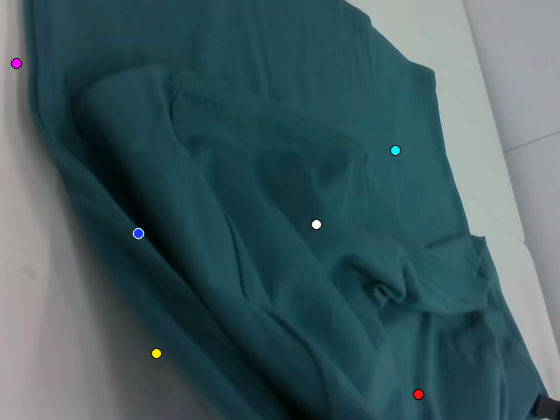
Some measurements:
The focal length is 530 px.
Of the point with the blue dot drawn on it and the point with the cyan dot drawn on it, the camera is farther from the point with the cyan dot drawn on it.
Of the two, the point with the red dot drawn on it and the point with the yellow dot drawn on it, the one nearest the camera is the point with the yellow dot drawn on it.
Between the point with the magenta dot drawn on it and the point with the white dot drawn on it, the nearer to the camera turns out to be the point with the magenta dot drawn on it.
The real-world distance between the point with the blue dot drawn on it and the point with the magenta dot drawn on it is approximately 8.1 cm.
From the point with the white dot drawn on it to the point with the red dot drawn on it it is 14.5 cm.
